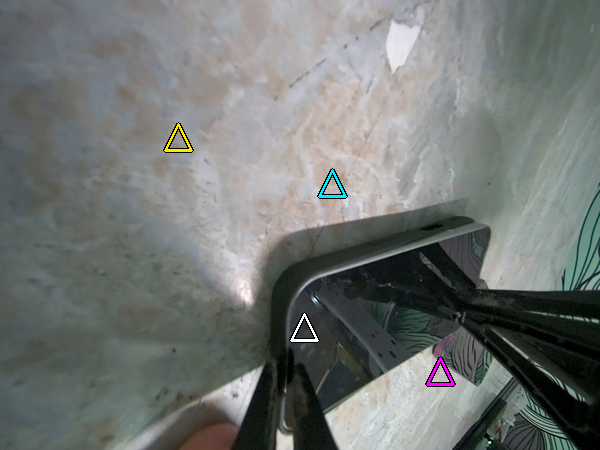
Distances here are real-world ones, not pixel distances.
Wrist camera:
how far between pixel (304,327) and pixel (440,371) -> Approx. 20.7 cm
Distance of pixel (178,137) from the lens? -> Approx. 6.2 cm
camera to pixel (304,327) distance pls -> Approx. 9.0 cm
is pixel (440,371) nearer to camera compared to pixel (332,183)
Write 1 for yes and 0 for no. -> 0
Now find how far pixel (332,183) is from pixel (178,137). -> Approx. 5.6 cm
